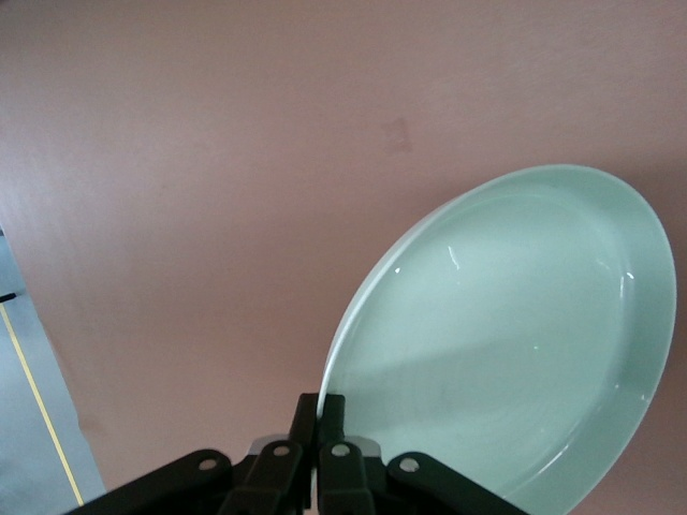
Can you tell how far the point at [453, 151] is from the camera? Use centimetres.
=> 34.1
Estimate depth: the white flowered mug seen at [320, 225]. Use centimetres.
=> white flowered mug not visible
